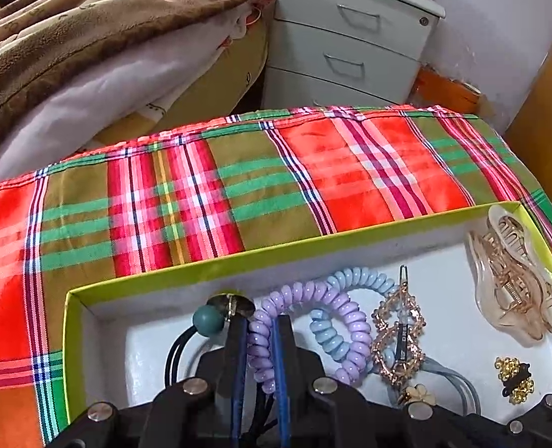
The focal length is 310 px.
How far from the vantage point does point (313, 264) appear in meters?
0.14

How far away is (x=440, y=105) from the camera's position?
0.91 metres

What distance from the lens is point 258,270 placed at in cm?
12.6

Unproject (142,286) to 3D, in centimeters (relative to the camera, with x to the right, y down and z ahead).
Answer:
(-5.1, 2.4, 10.9)

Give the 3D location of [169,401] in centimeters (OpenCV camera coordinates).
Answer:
(-2.7, 4.5, 6.6)

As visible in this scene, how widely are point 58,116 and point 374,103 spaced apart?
0.74 meters

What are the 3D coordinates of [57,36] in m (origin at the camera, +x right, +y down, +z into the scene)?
(-0.275, -0.251, 0.271)

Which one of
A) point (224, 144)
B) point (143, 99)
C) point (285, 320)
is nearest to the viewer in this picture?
point (285, 320)

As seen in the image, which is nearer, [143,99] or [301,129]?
[301,129]

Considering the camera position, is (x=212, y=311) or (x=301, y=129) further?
(x=301, y=129)

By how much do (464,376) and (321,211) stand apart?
124mm

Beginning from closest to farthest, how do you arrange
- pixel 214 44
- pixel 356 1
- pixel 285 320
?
1. pixel 285 320
2. pixel 214 44
3. pixel 356 1

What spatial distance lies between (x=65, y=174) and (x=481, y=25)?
4.327 feet

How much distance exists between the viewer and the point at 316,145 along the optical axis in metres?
0.21

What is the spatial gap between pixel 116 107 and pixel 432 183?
35.8 centimetres

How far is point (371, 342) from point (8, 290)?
0.18 meters

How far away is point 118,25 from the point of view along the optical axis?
0.32 m

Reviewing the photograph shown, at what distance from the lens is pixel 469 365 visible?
133 mm

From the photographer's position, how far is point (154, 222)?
15.4 cm

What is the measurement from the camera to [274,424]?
0.337ft

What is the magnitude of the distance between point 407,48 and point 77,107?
711 mm

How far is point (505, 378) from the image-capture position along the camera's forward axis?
0.407 feet
